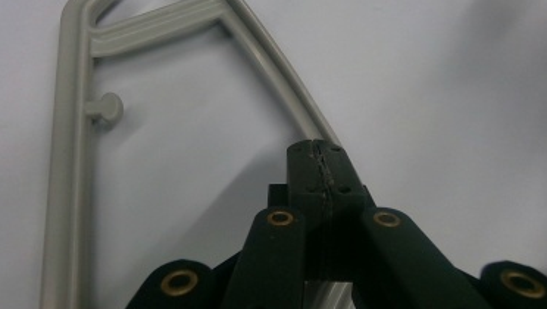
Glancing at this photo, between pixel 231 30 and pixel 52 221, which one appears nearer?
pixel 52 221

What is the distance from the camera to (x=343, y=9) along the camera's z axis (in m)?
0.149

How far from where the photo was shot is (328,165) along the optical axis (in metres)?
0.084

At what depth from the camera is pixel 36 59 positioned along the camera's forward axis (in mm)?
119

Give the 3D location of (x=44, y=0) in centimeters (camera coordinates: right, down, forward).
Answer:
(-9.1, -6.1, 12.9)

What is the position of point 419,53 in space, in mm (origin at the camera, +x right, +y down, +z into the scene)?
(69, -47, 146)

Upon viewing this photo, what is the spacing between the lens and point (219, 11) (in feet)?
0.438

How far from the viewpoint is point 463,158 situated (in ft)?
0.422

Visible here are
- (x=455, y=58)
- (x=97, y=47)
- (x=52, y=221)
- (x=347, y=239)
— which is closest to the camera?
(x=347, y=239)

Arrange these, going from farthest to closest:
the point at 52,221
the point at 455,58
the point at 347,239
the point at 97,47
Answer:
the point at 455,58
the point at 97,47
the point at 52,221
the point at 347,239

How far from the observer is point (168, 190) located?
108 mm

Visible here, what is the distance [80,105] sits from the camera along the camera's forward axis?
0.361ft

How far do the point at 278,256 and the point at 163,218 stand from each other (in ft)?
0.197

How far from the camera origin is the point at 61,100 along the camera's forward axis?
11.1cm

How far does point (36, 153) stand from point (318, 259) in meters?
0.097

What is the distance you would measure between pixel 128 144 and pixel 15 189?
35 mm

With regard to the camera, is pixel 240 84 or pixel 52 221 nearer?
pixel 52 221

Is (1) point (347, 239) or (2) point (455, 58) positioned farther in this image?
(2) point (455, 58)

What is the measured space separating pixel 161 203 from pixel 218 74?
2.14 inches

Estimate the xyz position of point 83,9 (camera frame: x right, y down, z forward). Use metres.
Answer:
(-0.072, -0.055, 0.122)

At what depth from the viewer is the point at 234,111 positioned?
0.122 metres

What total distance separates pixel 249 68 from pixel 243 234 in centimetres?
6.6

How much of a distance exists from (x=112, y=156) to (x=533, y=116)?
178mm
